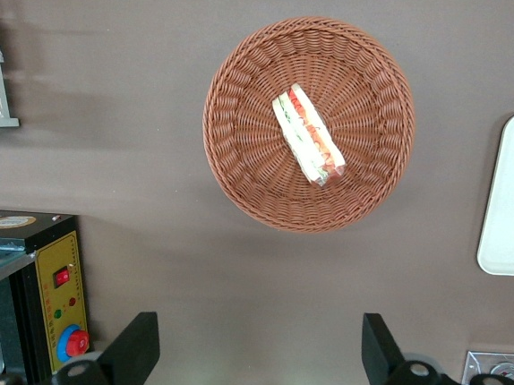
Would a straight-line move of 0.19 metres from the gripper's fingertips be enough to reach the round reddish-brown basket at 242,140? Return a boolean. False
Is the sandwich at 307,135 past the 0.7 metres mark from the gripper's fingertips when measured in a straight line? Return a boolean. False
